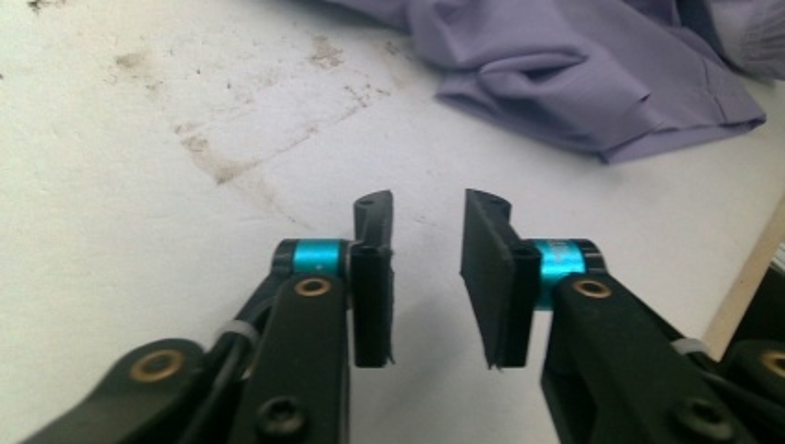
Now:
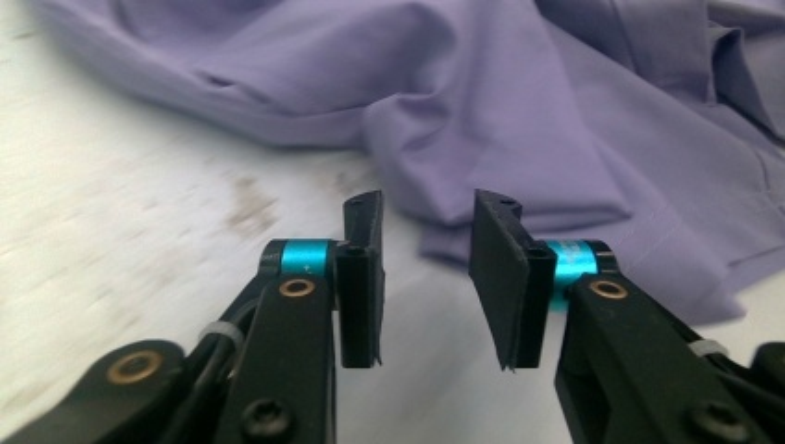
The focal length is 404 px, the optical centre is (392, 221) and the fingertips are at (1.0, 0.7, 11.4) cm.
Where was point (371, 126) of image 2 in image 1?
[411, 4]
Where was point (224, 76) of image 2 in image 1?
out of view
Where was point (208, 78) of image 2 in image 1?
out of view
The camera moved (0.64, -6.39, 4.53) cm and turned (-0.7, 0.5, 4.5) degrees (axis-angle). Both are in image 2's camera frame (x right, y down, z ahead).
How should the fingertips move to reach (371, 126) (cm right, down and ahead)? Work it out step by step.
In image 1: (411, 4)
Lens distortion: small
Without the rotation = (411, 4) rotated by (0.7, -0.5, -4.5) degrees = (390, -3)
Disparity in y = -3 - 126 = -129 px
Pixels from centre = -3 - 221 = -224 px
Depth = (focal length × move down - pixels from centre × move ahead) / disparity = (404 × (-6.39) - (-224) × 4.53) / (-129) = (-2581.56 - (-1014.72)) / (-129) = -1566.84 / (-129) = 12.1 cm
Right of the camera = (x - centre x) × depth / focal length = (371 - 392) × 12.1 / 404 = -0.6 cm
Down from the camera = (y - centre y) × depth / focal length = (126 - 221) × 12.1 / 404 = -2.8 cm
Offset = (right, down, depth) - fingertips = (-0.6, -2.8, 12.1) - (1.0, 0.7, 11.4) = (-1.6, -3.5, 0.7) cm
If I closed now, would that point be between the fingertips? no
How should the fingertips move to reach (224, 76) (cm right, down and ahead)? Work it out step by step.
In image 1: out of view, so can't triangulate
Depth by eye ≈ 12.5 cm
Right of the camera = (x - centre x) × depth / focal length = (224 - 392) × 12.5 / 404 = -5.2 cm
Down from the camera = (y - centre y) × depth / focal length = (76 - 221) × 12.5 / 404 = -4.5 cm
Offset = (right, down, depth) - fingertips = (-5.2, -4.5, 12.5) - (1.0, 0.7, 11.4) = (-6.2, -5.2, 1.1) cm
If I closed now, would that point be between the fingertips? no
